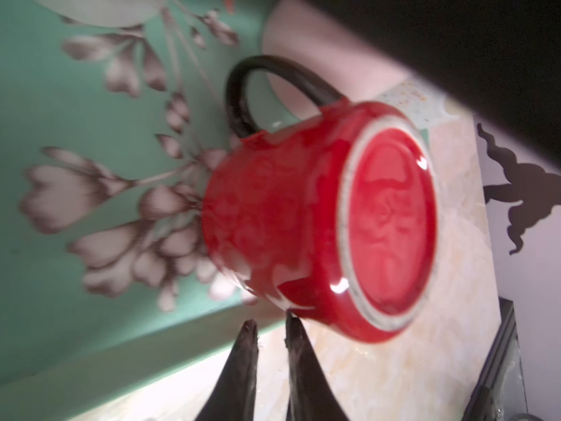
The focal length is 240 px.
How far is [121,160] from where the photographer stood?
10.7 cm

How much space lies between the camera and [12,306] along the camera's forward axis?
8.5 centimetres

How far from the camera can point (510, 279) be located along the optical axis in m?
0.54

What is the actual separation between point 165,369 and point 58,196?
0.08m

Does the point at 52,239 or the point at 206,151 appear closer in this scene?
the point at 52,239

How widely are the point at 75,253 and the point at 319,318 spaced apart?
0.338 ft

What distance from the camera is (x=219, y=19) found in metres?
0.14

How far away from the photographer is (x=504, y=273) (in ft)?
1.77

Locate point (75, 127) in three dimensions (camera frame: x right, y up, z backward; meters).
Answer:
(-0.089, 0.033, -0.096)

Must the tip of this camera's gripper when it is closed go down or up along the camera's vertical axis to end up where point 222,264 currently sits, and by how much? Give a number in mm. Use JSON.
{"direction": "up", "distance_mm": 22}

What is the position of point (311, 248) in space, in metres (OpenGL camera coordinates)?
(0.009, -0.011, -0.073)

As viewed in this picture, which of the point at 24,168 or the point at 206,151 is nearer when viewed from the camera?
the point at 24,168

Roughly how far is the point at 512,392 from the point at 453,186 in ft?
1.46

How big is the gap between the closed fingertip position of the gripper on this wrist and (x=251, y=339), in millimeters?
17

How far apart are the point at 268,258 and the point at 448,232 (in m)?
0.36

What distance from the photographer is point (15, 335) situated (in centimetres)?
8.6

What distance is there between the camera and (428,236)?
10.7cm

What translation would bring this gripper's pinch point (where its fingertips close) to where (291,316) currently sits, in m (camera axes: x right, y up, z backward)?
(0.009, 0.008, 0.001)

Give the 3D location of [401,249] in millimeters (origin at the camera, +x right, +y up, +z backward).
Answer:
(49, -15, -99)

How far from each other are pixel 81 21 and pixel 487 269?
2.019 ft

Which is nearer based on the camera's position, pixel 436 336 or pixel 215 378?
pixel 215 378

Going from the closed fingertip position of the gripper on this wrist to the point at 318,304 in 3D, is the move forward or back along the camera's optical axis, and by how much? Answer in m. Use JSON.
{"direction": "back", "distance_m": 0.019}

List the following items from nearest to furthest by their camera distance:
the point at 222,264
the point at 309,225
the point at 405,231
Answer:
the point at 309,225
the point at 405,231
the point at 222,264

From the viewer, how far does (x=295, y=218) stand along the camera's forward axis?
0.251 feet

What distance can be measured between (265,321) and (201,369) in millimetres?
42

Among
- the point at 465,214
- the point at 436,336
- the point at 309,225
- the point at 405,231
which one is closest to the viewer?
the point at 309,225

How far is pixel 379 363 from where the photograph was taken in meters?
0.24
